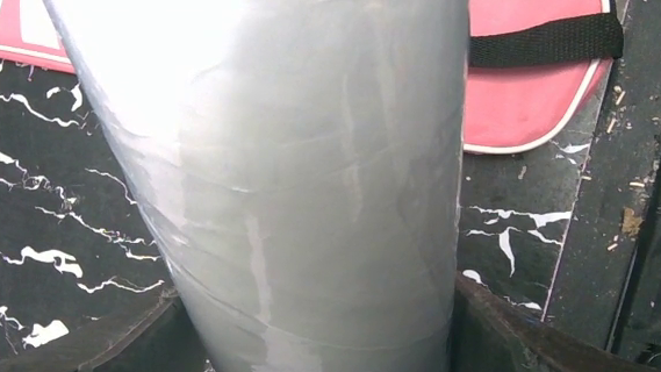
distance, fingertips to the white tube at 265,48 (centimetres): 9.5
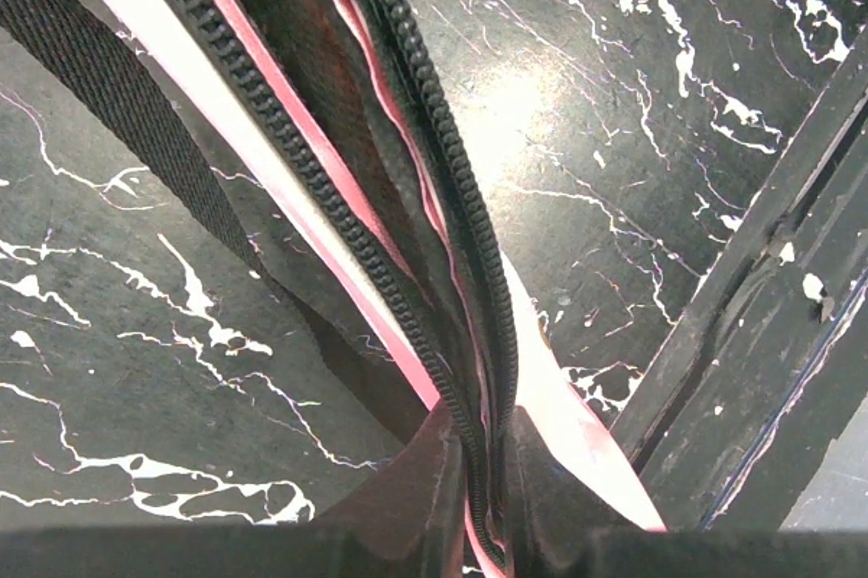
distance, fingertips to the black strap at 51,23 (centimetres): 21.0
